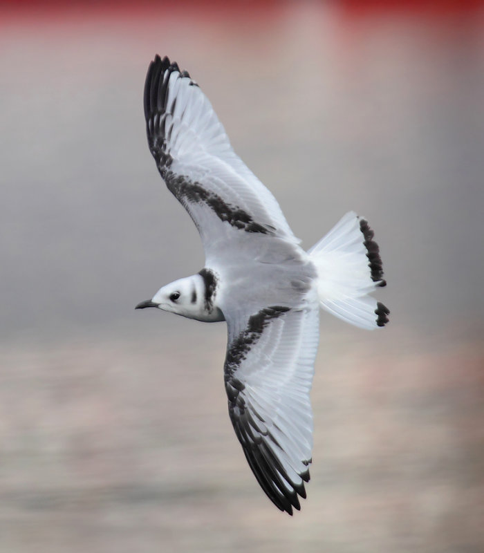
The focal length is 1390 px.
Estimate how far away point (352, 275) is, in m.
2.749
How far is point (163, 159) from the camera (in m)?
2.912
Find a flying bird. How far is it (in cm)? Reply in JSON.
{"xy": [256, 280], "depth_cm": 264.2}
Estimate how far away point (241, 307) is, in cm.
261.5
